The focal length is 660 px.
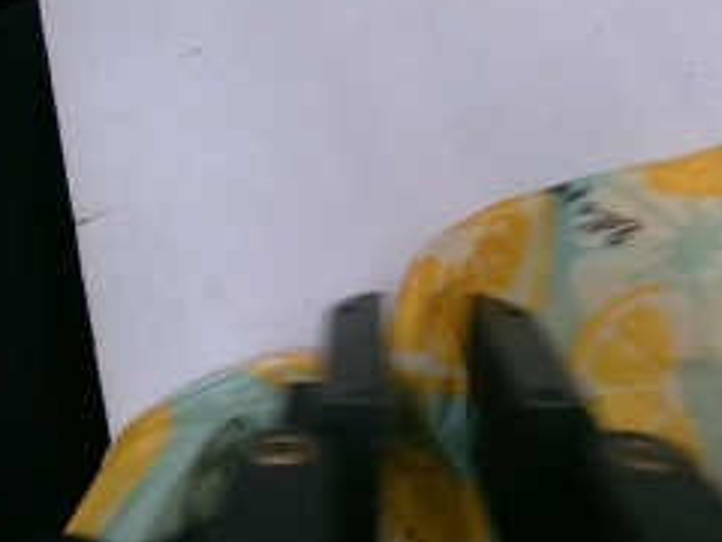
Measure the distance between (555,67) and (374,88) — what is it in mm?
39

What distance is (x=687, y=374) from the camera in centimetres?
8.9

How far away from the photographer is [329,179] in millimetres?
133

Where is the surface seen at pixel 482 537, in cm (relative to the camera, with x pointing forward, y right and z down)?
(8.1, 1.5, 3.4)

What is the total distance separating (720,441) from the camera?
86 mm

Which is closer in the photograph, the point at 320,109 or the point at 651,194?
the point at 651,194

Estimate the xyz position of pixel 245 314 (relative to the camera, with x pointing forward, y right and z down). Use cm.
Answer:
(12.2, -2.2, 0.8)

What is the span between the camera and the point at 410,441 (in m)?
0.087

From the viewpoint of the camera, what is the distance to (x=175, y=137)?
13.9 centimetres

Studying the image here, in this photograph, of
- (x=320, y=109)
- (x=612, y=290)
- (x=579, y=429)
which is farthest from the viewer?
(x=320, y=109)

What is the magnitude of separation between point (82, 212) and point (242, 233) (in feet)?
0.111

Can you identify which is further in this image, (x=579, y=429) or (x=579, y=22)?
(x=579, y=22)

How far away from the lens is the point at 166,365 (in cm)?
11.8

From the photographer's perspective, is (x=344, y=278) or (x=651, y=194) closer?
(x=651, y=194)

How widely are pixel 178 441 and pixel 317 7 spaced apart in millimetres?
109

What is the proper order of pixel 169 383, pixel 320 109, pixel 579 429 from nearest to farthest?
pixel 579 429 → pixel 169 383 → pixel 320 109

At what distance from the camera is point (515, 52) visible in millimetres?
145

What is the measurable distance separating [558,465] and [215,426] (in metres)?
0.043

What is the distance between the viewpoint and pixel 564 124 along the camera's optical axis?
0.136 m

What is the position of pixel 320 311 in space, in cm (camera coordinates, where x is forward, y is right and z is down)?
(12.1, -0.7, 0.8)

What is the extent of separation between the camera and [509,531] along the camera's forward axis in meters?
0.072

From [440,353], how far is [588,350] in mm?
20

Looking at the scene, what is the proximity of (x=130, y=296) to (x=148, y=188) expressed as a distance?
0.078ft
